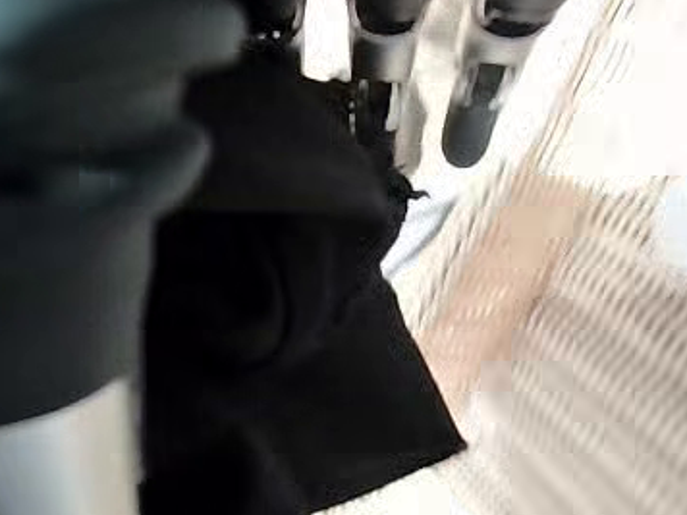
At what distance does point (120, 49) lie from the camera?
0.056 meters

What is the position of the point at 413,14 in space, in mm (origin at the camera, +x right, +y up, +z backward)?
(16, 56, -153)

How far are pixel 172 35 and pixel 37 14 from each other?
0.012 m

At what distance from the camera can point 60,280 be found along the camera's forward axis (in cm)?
6.1

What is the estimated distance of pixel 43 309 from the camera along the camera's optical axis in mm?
62

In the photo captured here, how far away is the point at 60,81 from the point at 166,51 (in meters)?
0.011

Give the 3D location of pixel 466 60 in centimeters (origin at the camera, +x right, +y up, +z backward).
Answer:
(2.7, 4.3, -14.4)

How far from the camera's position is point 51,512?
2.91 inches

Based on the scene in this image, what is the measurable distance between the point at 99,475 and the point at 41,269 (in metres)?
0.034

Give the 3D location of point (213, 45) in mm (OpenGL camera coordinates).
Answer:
(-14, 22, -65)

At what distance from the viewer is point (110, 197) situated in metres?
0.061

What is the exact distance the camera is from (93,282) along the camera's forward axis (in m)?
0.066

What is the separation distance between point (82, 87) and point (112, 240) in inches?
0.61

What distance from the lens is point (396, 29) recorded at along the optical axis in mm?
153

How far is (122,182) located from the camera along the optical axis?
6.2 cm

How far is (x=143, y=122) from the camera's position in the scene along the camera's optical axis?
6.2 cm
